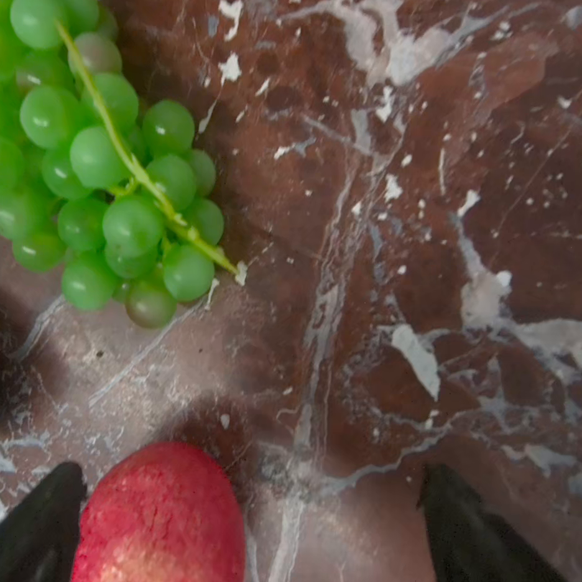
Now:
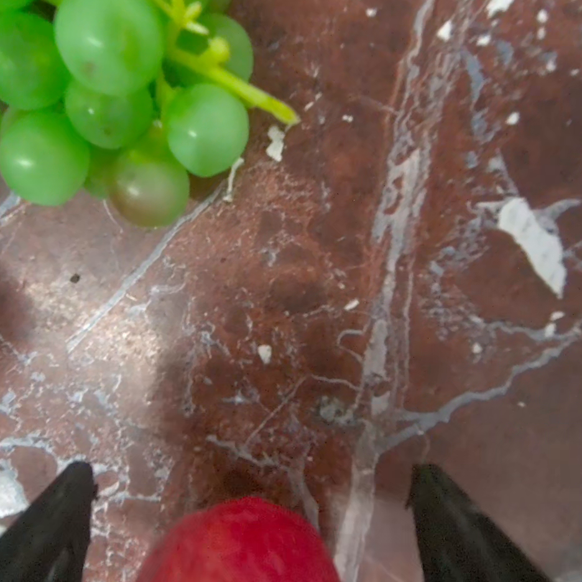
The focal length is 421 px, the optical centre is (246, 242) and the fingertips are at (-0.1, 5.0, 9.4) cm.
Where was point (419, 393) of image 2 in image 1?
[333, 462]
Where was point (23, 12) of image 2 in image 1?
[87, 199]
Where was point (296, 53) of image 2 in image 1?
[258, 215]
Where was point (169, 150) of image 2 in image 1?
[164, 284]
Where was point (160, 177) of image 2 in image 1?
[158, 300]
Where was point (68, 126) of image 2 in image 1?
[105, 263]
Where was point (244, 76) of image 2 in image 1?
[214, 240]
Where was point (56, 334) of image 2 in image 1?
[82, 392]
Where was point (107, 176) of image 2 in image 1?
[125, 295]
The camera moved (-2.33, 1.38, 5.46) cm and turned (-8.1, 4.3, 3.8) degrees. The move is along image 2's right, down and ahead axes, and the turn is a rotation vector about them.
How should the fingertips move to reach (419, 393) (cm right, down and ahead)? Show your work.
In image 1: (333, 462)
Lens distortion: small
Corrected for the turn = (333, 462) rotated by (8.1, -4.3, -3.8) degrees = (308, 384)
Shift in x = 308 − 419 = -111 px
Pixels from centre = 308 − 246 = 62 px
Depth = (focal length × move right − pixels from centre × move ahead) ÷ shift = (421 × (-2.33) − 62 × 5.46) ÷ (-111) = (-980.93 − 338.52) ÷ (-111) = -1319.45 ÷ (-111) = 11.9 cm
Right of the camera ≈ 4.9 cm
Down from the camera ≈ 4.0 cm
From the fingertips = (right, down, depth) − fingertips = (4.9, 4.0, 11.9) − (-0.1, 5.0, 9.4) = (5.0, -1.0, 2.5) cm
Between the fingers? no
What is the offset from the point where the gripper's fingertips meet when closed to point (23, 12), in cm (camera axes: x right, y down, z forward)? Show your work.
In image 1: (87, 199)
Lens distortion: small
Corrected for the turn = (87, 199) rotated by (8.1, -4.3, -3.8) degrees = (41, 148)
Shift in y = 148 − 12 = 136 px
Pixels from centre = 148 − 242 = -94 px
Depth = (focal length × move down − pixels from centre × move ahead) ÷ shift = (421 × 1.38 − (-94) × 5.46) ÷ 136 = (580.98 − (-513.24)) ÷ 136 = 1094.22 ÷ 136 = 8.0 cm
Right of the camera ≈ -4.2 cm
Down from the camera ≈ -4.1 cm
From the fingertips = (right, down, depth) − fingertips = (-4.2, -4.1, 8.0) − (-0.1, 5.0, 9.4) = (-4.1, -9.1, -1.4) cm
Between the fingers? no
